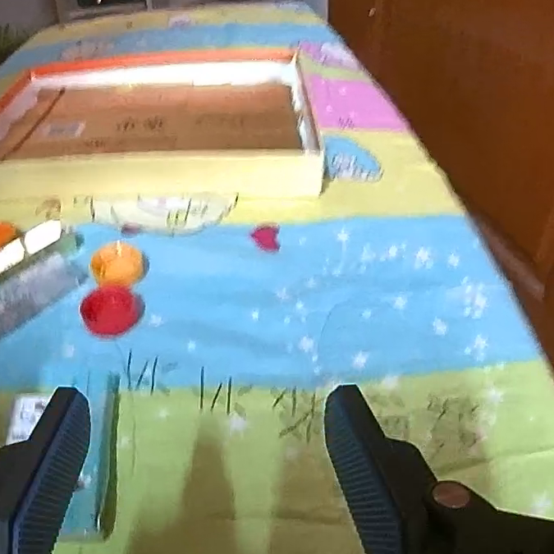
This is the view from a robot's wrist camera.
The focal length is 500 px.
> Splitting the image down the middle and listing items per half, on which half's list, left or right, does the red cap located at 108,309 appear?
left
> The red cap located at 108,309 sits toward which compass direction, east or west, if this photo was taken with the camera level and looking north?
west
